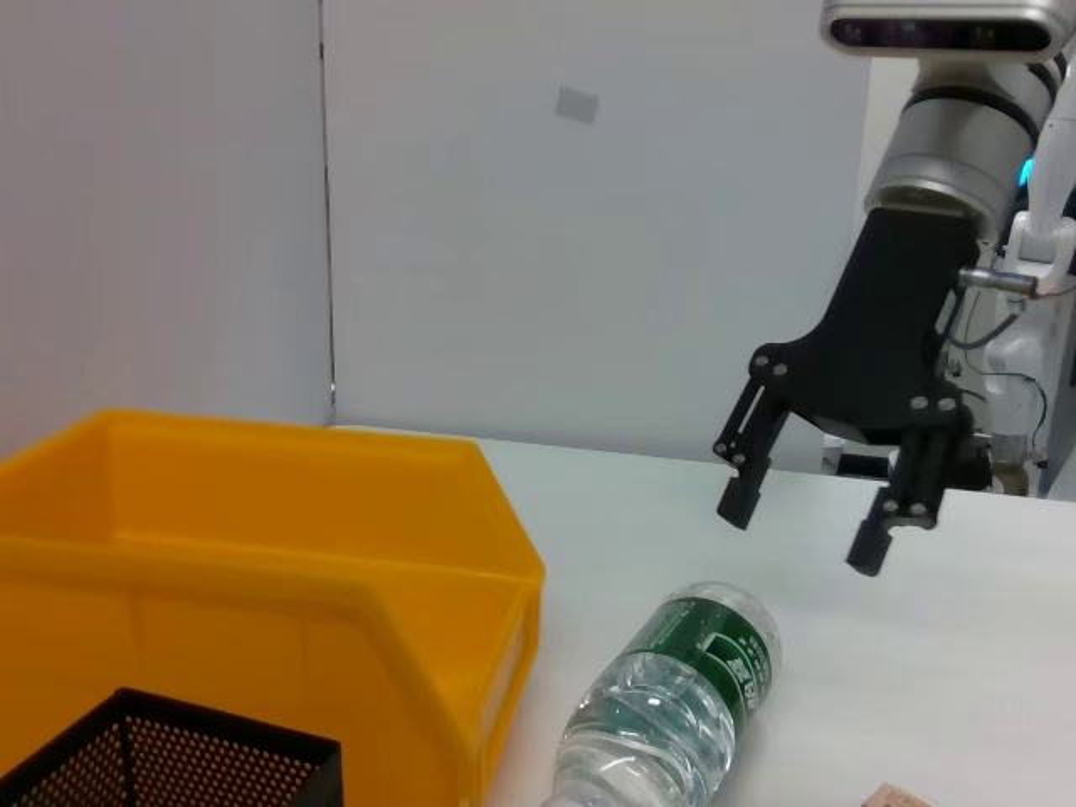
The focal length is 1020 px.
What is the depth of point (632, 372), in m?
0.795
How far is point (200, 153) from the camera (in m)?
0.628
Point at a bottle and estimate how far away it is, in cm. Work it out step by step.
Position in the image: (659, 722)
Endpoints: (600, 675), (736, 746)
Size in pixels = sqrt((736 - 600)^2 + (746 - 675)^2) = 153 px
Physical size: about 5.8 cm
Depth = focal length * physical size / size in pixels = 1020 * 5.8 / 153 = 38.7 cm
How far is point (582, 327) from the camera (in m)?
0.792
